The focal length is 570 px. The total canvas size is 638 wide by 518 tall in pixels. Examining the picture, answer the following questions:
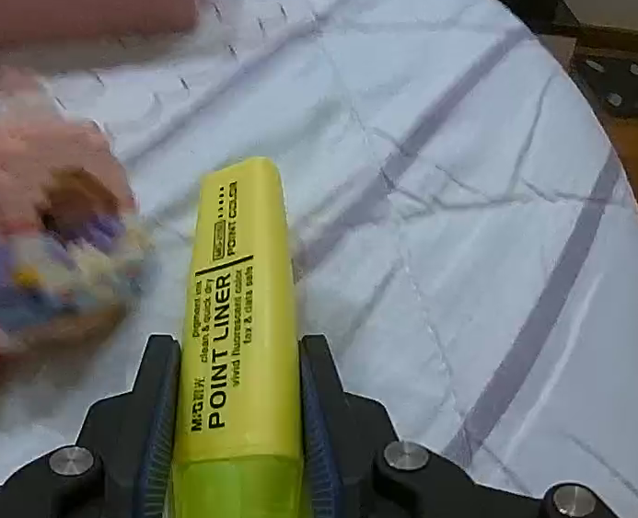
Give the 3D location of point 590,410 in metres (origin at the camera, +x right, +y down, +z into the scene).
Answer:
(0.066, 0.037, 0.123)

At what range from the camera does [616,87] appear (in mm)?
1363

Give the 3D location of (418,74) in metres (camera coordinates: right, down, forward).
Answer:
(0.037, -0.065, 0.195)

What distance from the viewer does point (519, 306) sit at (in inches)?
5.48

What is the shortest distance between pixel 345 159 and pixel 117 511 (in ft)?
0.404

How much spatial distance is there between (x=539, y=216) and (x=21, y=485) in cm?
14.6

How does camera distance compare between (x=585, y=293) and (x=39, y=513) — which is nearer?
(x=39, y=513)

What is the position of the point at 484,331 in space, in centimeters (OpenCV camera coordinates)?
(4.1, 1.8, 13.5)

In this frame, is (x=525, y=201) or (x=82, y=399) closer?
(x=82, y=399)

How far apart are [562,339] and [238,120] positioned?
11.8 cm

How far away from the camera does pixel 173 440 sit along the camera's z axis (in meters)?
0.098

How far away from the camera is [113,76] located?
19.4cm

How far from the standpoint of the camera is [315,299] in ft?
0.455

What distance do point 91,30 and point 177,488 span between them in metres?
0.188

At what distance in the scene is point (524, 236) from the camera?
153mm

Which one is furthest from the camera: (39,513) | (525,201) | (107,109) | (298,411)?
(107,109)

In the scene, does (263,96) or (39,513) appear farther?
(263,96)

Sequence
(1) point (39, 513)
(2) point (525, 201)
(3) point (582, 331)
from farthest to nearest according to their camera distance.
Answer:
(2) point (525, 201), (3) point (582, 331), (1) point (39, 513)

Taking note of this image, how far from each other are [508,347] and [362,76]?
109 mm

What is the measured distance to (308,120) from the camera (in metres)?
0.178

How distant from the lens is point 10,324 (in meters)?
0.107

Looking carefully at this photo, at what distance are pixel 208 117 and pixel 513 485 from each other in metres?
0.141

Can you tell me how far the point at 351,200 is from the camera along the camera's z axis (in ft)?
0.520
